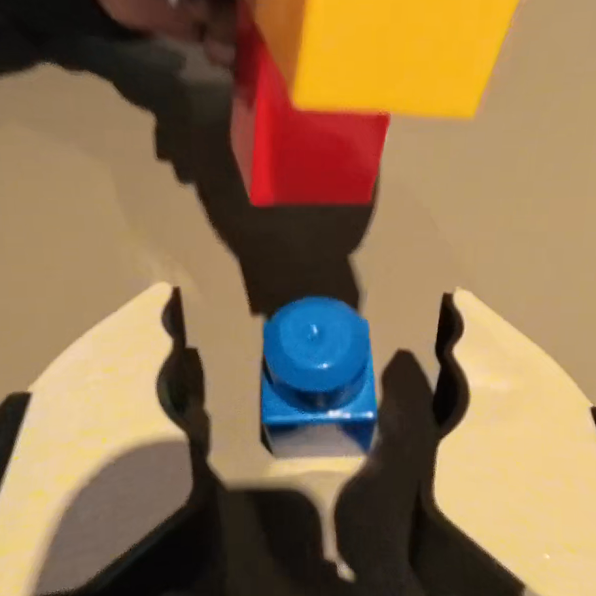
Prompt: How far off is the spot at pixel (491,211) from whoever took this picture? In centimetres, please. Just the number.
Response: 22.1

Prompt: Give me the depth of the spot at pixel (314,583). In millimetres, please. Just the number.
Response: 152

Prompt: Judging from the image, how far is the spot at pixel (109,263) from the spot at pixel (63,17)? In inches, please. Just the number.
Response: 4.8

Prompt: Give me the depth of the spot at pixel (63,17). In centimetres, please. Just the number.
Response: 24.9

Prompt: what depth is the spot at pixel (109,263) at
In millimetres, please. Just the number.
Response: 217

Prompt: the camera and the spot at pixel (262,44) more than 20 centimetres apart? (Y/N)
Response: N

